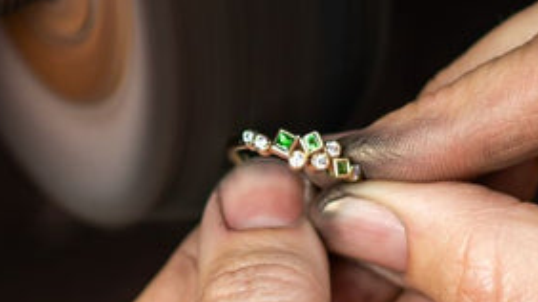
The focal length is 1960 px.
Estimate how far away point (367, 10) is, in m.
0.39
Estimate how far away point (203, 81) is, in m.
0.38
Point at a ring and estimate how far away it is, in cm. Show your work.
Position in the image: (298, 153)
Opposite edges: (235, 144), (361, 167)
Size in pixels = sqrt((361 - 235)^2 + (167 - 144)^2) = 128 px
True size ≈ 1.9 cm
Depth = focal length * true size / size in pixels = 1960 * 1.9 / 128 = 29.1 cm
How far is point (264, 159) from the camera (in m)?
0.30
